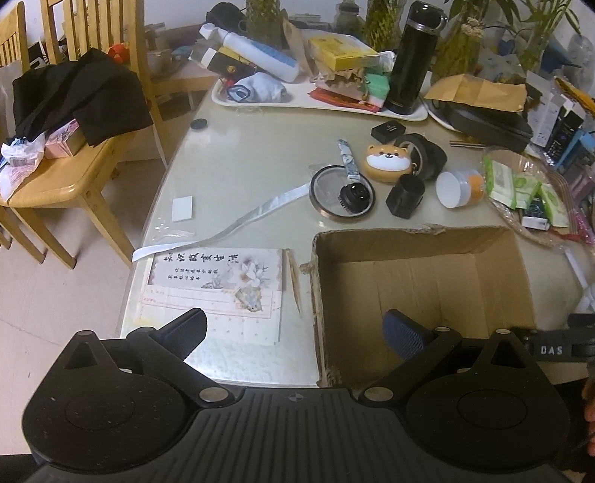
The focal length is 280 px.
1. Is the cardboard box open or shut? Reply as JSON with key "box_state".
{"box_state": "open"}
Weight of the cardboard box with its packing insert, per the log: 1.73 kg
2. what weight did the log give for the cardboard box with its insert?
1.73 kg
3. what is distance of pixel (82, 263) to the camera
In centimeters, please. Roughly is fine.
75cm.
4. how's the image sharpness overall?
a bit soft, but objects are recognizable
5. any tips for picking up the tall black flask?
grip around the body, keep upright
